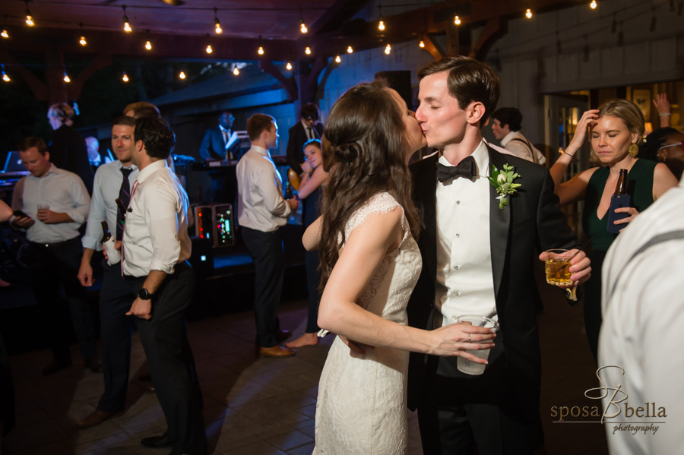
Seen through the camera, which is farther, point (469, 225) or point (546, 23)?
point (546, 23)

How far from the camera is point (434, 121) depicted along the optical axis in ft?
6.35

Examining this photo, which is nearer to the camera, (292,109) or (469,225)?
(469,225)

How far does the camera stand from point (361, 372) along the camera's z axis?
5.13 ft

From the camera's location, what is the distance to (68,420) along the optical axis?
11.6 feet

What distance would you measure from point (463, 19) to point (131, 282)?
6.89 meters

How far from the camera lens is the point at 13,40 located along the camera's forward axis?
906cm

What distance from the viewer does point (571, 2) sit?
755 centimetres

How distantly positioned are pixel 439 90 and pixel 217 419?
2521mm

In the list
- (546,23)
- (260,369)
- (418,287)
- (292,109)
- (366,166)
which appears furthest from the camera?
(292,109)

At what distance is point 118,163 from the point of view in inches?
147

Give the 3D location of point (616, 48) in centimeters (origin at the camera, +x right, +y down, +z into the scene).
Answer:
(354, -230, 735)

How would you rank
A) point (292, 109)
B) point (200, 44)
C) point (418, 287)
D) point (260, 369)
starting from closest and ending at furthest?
point (418, 287) → point (260, 369) → point (200, 44) → point (292, 109)

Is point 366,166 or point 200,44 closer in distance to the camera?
point 366,166

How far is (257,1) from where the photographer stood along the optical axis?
30.2ft

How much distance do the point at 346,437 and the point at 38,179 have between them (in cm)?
380

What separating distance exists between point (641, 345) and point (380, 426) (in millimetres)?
1059

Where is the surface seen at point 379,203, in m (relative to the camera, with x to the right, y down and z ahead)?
(0.10, -0.06, 1.48)

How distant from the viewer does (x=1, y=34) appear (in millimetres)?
8102

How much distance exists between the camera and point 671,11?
6.68m

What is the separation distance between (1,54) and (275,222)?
273 inches

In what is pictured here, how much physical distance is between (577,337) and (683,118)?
4.60 m

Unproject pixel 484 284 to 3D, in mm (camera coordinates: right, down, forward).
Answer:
(470, 188, 1882)
